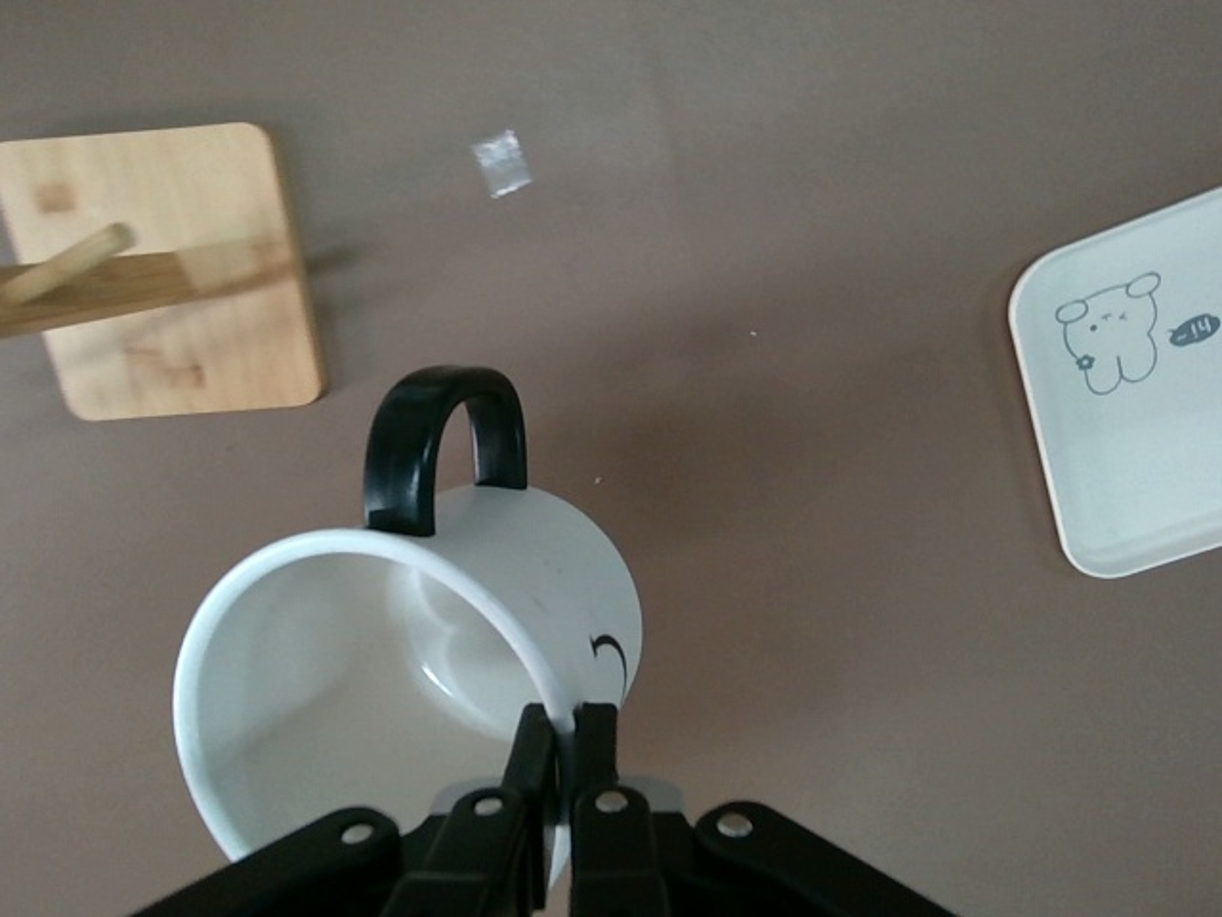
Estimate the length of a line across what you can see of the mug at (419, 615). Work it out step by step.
True span ≈ 10.4 cm
Edges: (183, 767), (580, 513)
Apparent span = √((580 − 183)² + (767 − 513)²) = 471 px
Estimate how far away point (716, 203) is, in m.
0.416
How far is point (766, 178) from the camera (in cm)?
41.0
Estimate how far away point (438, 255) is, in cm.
42.8
